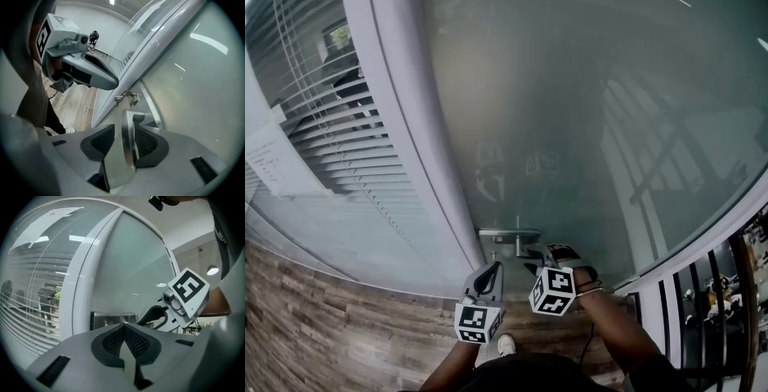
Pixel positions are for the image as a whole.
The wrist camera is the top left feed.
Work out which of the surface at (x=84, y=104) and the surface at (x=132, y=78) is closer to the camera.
The surface at (x=132, y=78)

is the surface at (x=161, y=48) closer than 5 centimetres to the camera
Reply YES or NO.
NO

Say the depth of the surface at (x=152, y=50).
13.0 centimetres

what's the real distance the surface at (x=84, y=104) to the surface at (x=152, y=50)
114.6 centimetres

